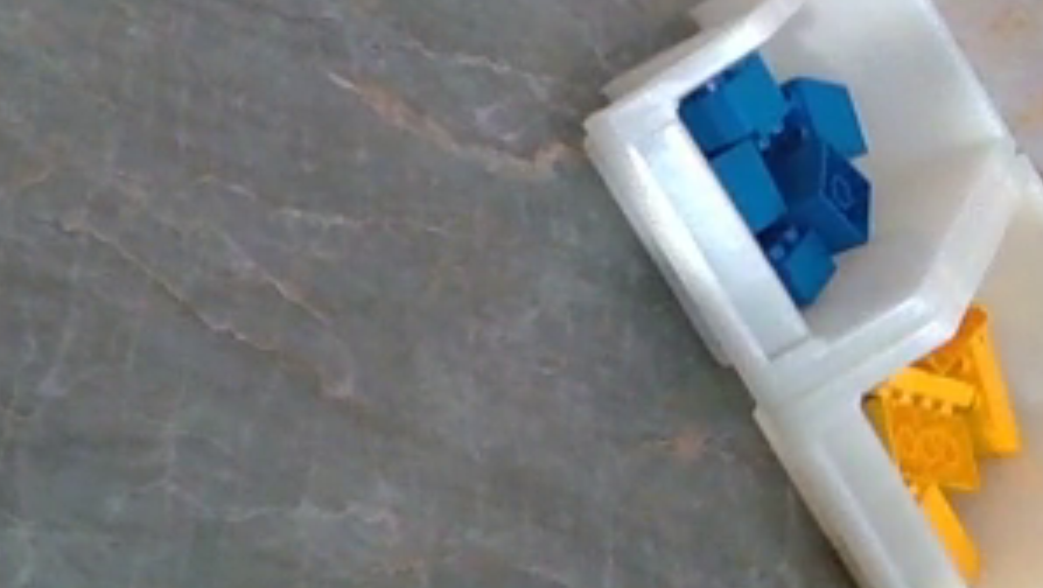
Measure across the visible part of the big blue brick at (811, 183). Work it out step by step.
True span ≈ 4.8 cm
Edge pixels: (777, 149), (866, 238)
Apparent span = sqrt((866 - 777)^2 + (238 - 149)^2) = 126 px
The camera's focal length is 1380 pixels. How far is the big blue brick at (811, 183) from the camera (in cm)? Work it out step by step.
Distance = focal length * true span / apparent span = 1380 * 4.8 / 126 = 52.6 cm
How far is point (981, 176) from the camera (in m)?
0.539
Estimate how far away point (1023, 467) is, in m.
0.568
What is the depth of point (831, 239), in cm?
52.8
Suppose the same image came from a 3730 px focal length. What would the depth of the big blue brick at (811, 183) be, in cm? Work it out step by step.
Distance = focal length * true span / apparent span = 3730 * 4.8 / 126 = 142.1 cm
